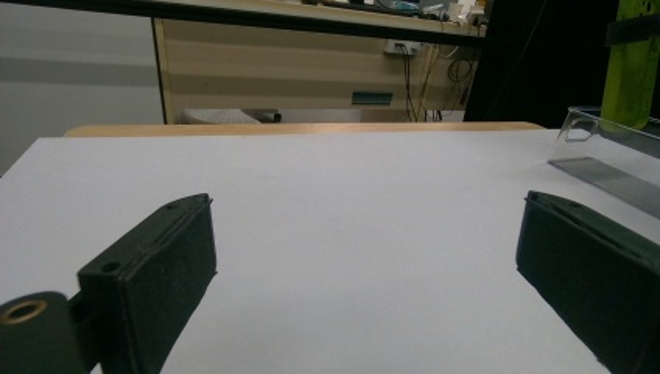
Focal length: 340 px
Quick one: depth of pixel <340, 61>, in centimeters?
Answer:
147.4 centimeters.
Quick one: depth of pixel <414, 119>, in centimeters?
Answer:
174.6 centimeters.
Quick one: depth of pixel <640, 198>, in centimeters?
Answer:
35.4 centimeters.
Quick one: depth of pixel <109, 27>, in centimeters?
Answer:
112.3 centimeters.
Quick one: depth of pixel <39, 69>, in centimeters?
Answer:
111.0 centimeters.
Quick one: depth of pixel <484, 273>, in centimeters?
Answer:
23.4 centimeters.
